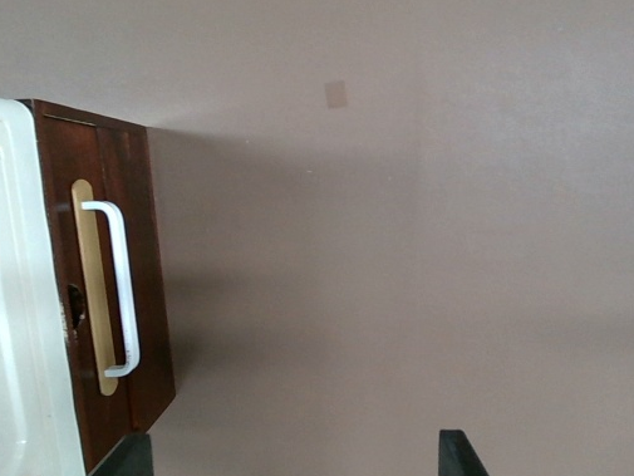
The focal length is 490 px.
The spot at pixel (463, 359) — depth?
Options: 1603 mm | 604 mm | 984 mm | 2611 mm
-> 604 mm
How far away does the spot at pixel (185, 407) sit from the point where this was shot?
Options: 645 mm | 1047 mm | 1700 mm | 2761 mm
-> 645 mm
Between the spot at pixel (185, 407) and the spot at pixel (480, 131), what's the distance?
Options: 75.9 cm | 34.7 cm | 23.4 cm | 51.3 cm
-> 51.3 cm
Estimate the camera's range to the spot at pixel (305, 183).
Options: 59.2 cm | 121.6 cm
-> 59.2 cm
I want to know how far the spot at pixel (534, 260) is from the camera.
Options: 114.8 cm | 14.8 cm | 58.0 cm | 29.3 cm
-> 58.0 cm
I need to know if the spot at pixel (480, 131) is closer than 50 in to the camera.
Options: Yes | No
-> Yes
